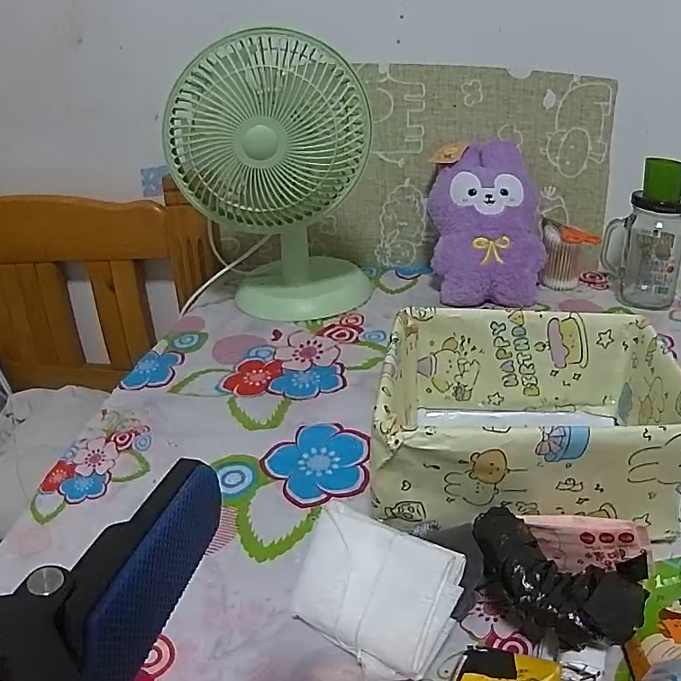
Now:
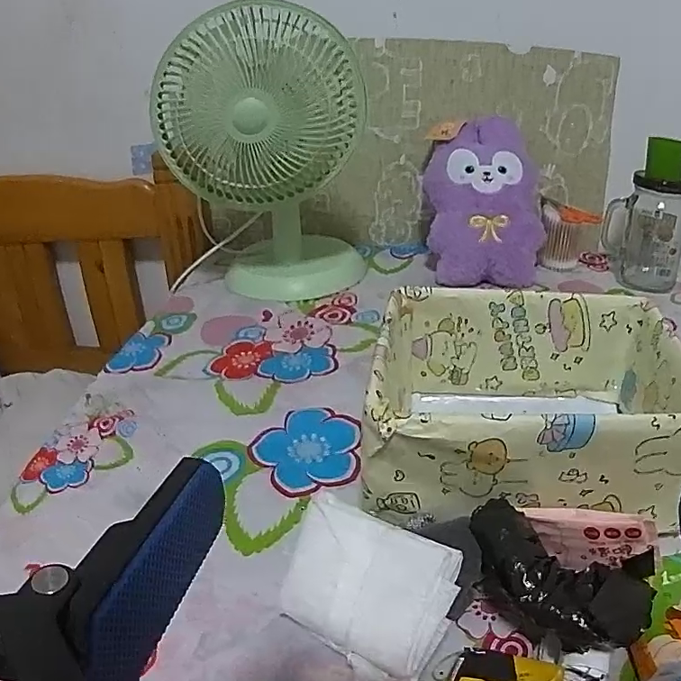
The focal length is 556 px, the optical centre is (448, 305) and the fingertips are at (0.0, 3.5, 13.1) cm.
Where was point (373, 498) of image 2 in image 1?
[381, 507]
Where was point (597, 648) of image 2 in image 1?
[593, 646]
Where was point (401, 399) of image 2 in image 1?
[407, 414]
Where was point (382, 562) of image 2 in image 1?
[390, 567]
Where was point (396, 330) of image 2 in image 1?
[402, 348]
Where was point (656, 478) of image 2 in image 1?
[649, 487]
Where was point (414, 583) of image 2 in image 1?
[420, 586]
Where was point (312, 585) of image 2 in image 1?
[322, 589]
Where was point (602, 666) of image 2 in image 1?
[598, 663]
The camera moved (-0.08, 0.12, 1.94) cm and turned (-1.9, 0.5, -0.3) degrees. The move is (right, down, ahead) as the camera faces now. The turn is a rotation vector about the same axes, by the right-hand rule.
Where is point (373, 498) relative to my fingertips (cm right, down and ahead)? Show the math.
Same point in image 1: (381, 507)
Lens distortion: too large to triangulate
Estimated depth ≈ 29.0 cm
Right of the camera ≈ -4.1 cm
Down from the camera ≈ 10.6 cm
From the fingertips = (right, down, depth) − fingertips = (-4.1, 10.6, 29.0) − (0.0, 3.5, 13.1) = (-4.1, 7.1, 15.9) cm
Between the fingers? no
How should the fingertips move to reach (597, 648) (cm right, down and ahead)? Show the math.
Same point in image 1: (593, 646)
Lens distortion: too large to triangulate
Estimated depth ≈ 22.2 cm
Right of the camera ≈ 7.1 cm
Down from the camera ≈ 16.4 cm
From the fingertips = (right, down, depth) − fingertips = (7.1, 16.4, 22.2) − (0.0, 3.5, 13.1) = (7.1, 12.9, 9.1) cm
Between the fingers? no
